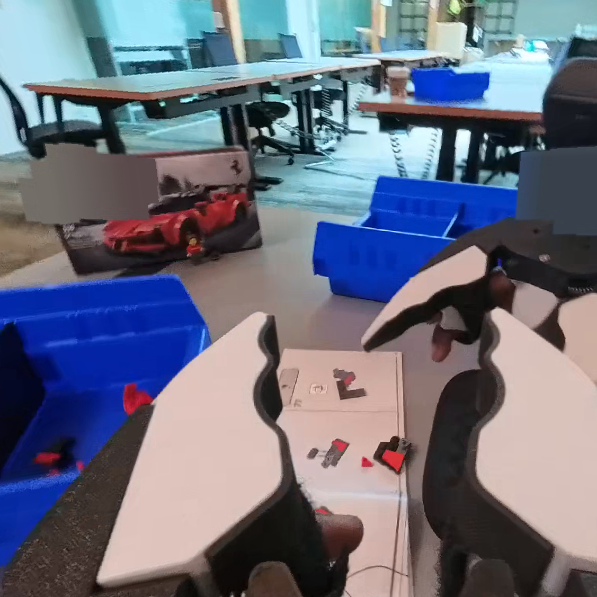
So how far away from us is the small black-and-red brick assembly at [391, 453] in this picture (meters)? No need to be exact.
About 0.32 meters from the camera.
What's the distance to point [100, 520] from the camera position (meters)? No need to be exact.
Roughly 0.07 meters.
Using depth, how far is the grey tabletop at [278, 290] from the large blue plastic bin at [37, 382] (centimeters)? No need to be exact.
28 centimeters or so.
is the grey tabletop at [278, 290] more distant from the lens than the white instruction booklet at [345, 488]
Yes.
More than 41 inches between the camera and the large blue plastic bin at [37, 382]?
No.
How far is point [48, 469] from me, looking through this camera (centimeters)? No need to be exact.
I'd say 36 centimeters.
